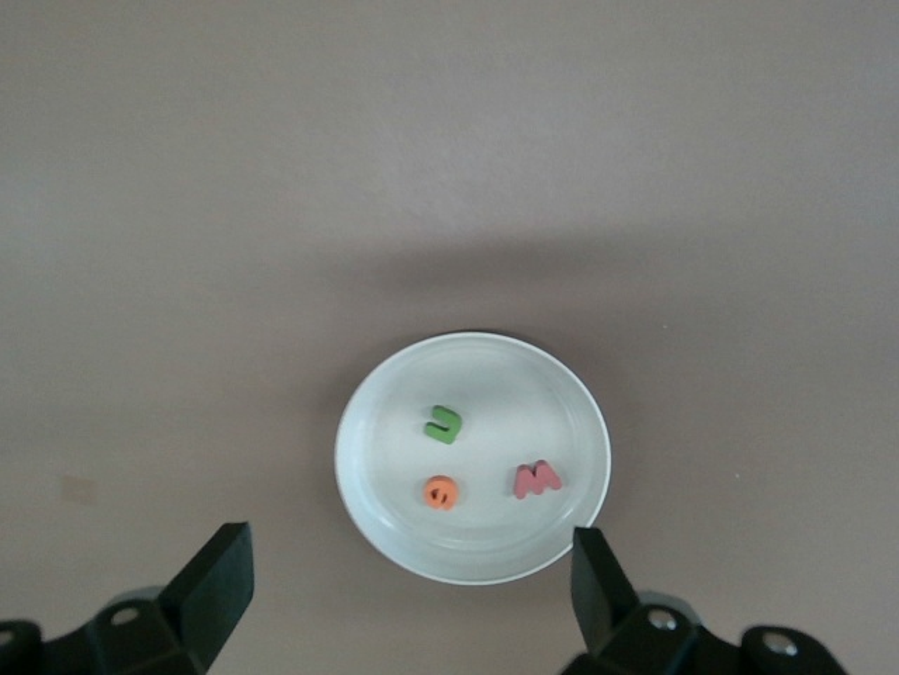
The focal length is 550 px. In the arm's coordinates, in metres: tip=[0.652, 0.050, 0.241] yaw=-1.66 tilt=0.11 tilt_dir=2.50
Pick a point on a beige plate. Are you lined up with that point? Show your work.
Beige plate: at (478, 367)
Spot straight below the gripper: (452, 355)
Offset right in the picture ≈ 0.019 m
Offset up in the picture ≈ -0.010 m
Picture right, in the arm's axes = (cos(yaw), sin(yaw)) = (cos(-1.66), sin(-1.66)) = (-0.089, -0.996)
Picture up, in the arm's axes = (-sin(yaw), cos(yaw)) = (0.996, -0.089)
Move = offset right * picture right + offset up * picture up = 0.019 * (-0.089, -0.996) + (-0.010) * (0.996, -0.089) = (-0.012, -0.018) m
Goal = tip + move = (0.652, 0.050) + (-0.012, -0.018) = (0.640, 0.032) m
Length of the move = sqrt((-0.012)^2 + (-0.018)^2) = 0.022 m
Lined up (within 0.02 m)? 0.022 >= 0.02, so no
